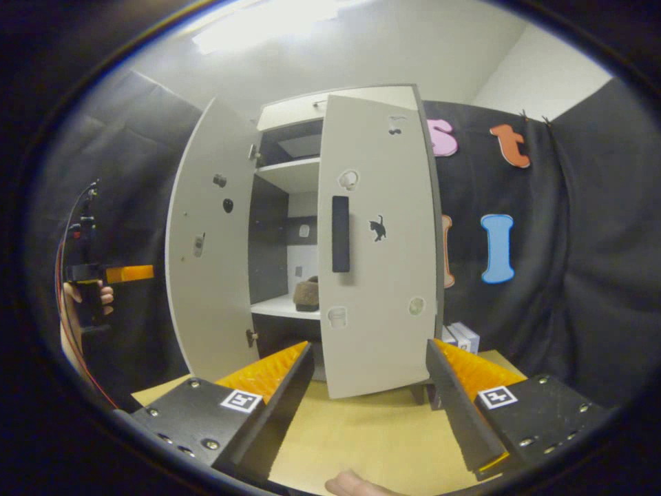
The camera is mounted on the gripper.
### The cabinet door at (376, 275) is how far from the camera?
About 41.0 centimeters.

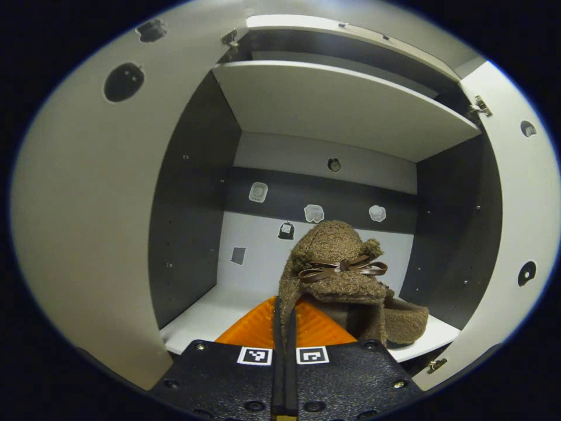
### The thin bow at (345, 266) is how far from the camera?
About 12.7 centimeters.

